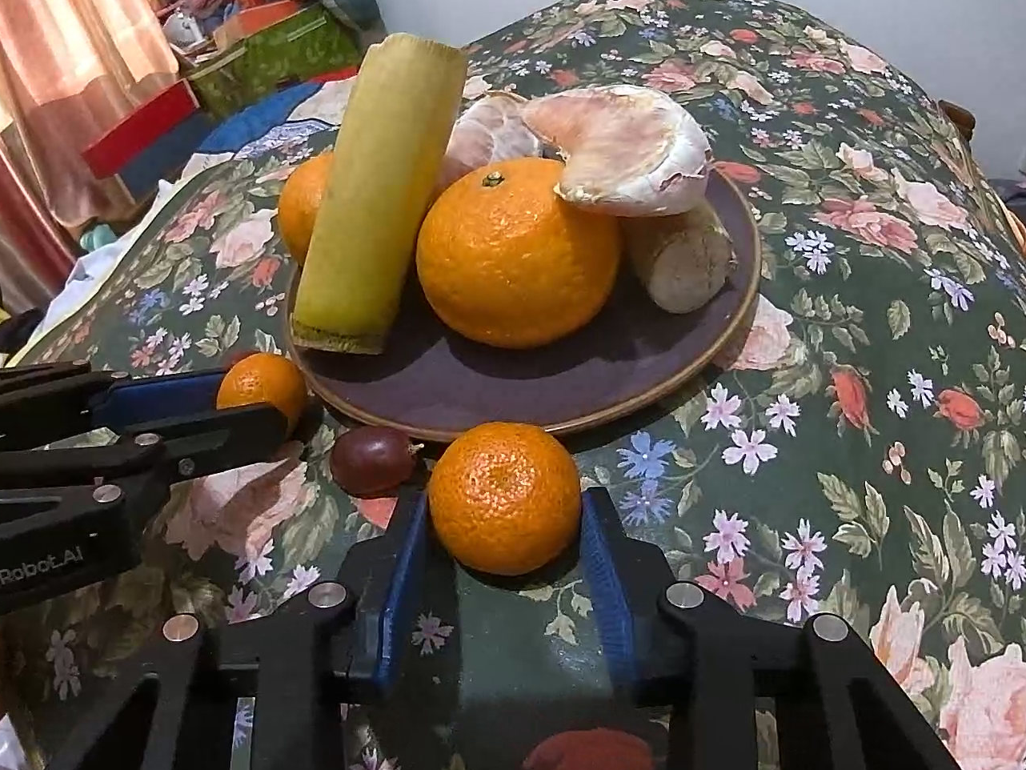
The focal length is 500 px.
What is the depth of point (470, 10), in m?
1.230
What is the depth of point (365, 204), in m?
0.142
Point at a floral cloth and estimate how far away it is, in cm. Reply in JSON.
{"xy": [895, 464], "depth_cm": 12.2}
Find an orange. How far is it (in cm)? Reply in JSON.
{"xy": [516, 265], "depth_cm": 13.5}
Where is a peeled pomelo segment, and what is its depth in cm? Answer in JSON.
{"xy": [636, 153], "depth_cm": 12.0}
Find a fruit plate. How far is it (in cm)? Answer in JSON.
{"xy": [432, 384], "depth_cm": 16.9}
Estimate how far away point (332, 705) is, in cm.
6.0
